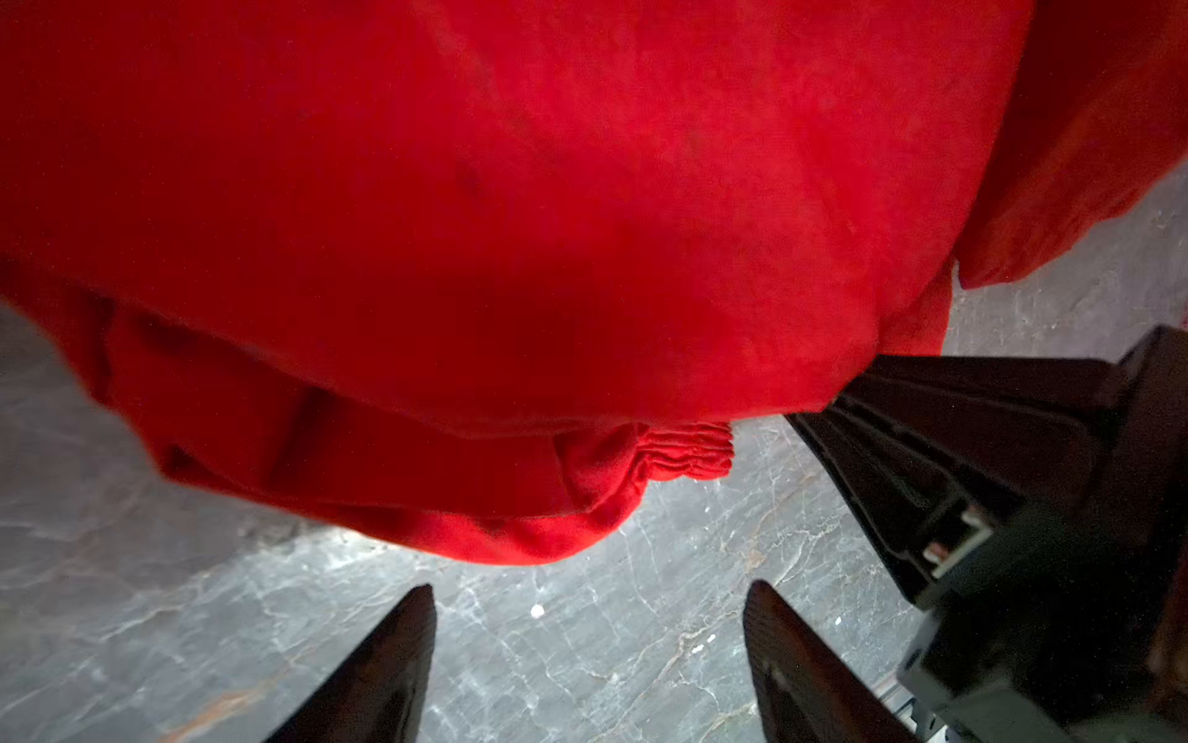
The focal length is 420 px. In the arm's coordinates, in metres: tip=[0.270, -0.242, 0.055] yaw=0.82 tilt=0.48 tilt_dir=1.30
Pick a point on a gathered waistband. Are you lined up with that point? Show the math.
Gathered waistband: at (687, 447)
Where the gripper would land: (542, 533)
Offset right in the image ≈ 0.050 m
Offset up in the image ≈ 0.015 m
Image right, in the arm's axes = (cos(yaw), sin(yaw)) = (cos(0.82), sin(0.82)) = (0.682, 0.731)
Image up, in the arm's axes = (-sin(yaw), cos(yaw)) = (-0.731, 0.682)
Move = offset right × image right + offset up × image up = 0.050 × (0.682, 0.731) + 0.015 × (-0.731, 0.682) = (0.023, 0.047) m
Goal = tip + move = (0.270, -0.242) + (0.023, 0.047) = (0.293, -0.195) m
Distance to move = √(0.023² + 0.047²) = 0.052 m
Lined up (within 0.02 m)? 0.052 ≥ 0.02, so no
